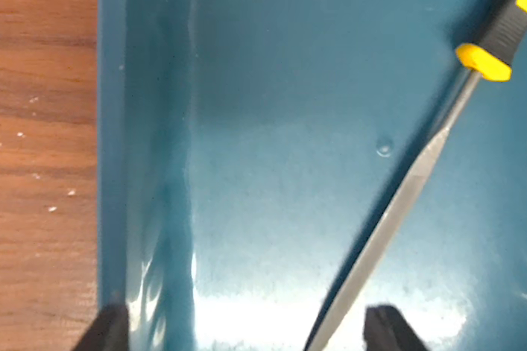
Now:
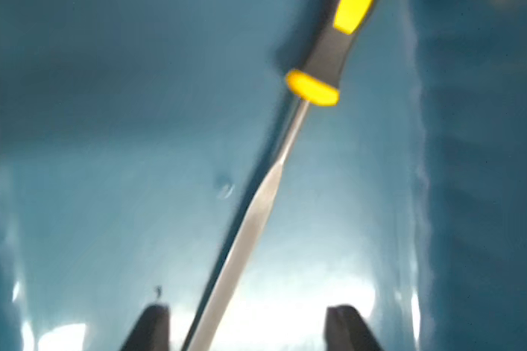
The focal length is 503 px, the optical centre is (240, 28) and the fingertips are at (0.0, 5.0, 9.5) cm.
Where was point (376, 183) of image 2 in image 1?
out of view
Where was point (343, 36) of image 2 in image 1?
[523, 16]
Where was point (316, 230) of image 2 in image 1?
[467, 204]
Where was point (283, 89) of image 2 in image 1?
[452, 62]
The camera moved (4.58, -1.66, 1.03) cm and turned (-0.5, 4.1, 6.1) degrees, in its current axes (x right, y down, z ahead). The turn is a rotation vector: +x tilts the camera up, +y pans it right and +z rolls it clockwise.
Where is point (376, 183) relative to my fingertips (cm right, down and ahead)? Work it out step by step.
Match in image 1: out of view, so can't triangulate
Depth: about 17.2 cm
Right of the camera: about 4.7 cm
Down from the camera: about 4.9 cm
Offset = (right, down, depth) - fingertips = (4.7, 4.9, 17.2) - (0.0, 5.0, 9.5) = (4.7, -0.1, 7.7) cm
Between the fingers? no
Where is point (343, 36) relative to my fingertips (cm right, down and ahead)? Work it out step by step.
Match in image 1: (523, 16)
Lens distortion: small
With the camera's turn undone = (523, 16) rotated by (0.5, -4.1, -6.1) degrees = (475, -15)
Shift in x = 475 - 343 = 132 px
Pixels from centre = 475 - 240 = 235 px
Depth = (focal length * move right - pixels from centre * move ahead) / shift = (503 * 4.58 - 235 * 1.03) / 132 = (2303.74 - 242.05) / 132 = 2061.69 / 132 = 15.6 cm
Right of the camera = (x - centre x) * depth / focal length = (343 - 240) * 15.6 / 503 = 3.2 cm
Down from the camera = (y - centre y) * depth / focal length = (36 - 28) * 15.6 / 503 = 0.2 cm
Offset = (right, down, depth) - fingertips = (3.2, 0.2, 15.6) - (0.0, 5.0, 9.5) = (3.2, -4.8, 6.1) cm
Between the fingers? no
